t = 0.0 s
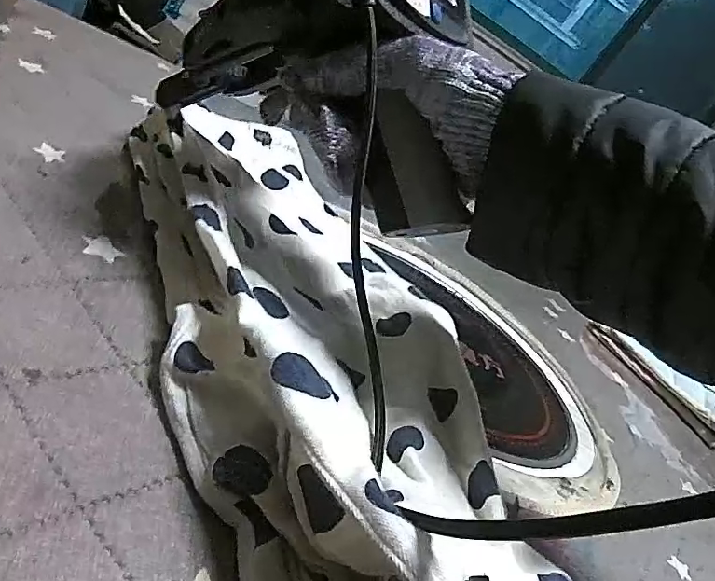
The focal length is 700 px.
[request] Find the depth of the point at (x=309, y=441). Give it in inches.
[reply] 8.0 inches
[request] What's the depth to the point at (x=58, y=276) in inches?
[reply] 11.1 inches
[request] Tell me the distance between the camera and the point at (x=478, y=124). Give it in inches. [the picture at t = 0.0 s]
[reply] 12.4 inches
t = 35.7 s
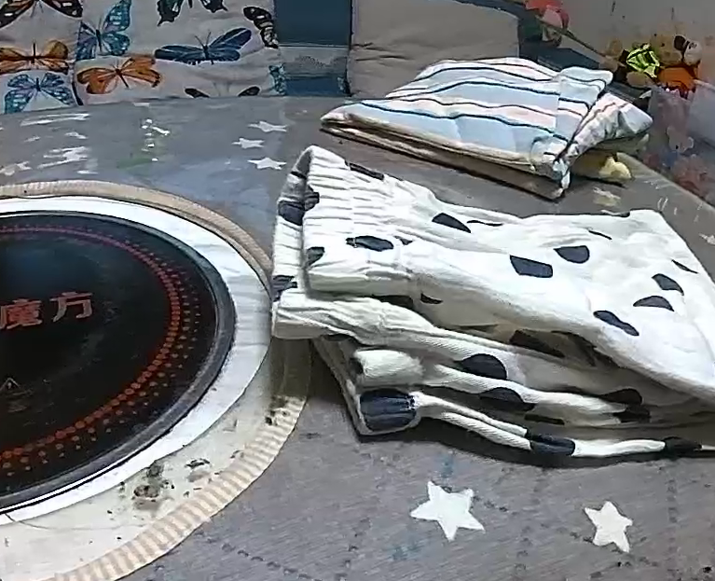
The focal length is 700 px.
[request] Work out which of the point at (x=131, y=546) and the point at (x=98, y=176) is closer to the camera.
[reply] the point at (x=131, y=546)
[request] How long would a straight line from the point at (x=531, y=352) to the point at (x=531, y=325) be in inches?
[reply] 0.4 inches
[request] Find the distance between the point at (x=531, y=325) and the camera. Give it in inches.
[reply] 9.8 inches
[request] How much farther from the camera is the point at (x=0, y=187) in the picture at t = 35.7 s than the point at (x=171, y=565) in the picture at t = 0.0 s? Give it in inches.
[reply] 8.7 inches
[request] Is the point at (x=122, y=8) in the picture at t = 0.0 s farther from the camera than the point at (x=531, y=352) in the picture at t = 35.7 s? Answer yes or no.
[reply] yes
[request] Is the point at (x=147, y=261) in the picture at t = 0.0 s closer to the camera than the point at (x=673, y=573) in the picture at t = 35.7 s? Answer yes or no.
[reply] no
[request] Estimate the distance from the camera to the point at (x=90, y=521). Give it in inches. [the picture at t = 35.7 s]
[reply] 7.8 inches
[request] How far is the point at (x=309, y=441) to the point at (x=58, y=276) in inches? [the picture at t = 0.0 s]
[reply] 5.9 inches
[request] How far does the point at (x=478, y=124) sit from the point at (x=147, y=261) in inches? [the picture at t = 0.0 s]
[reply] 6.8 inches
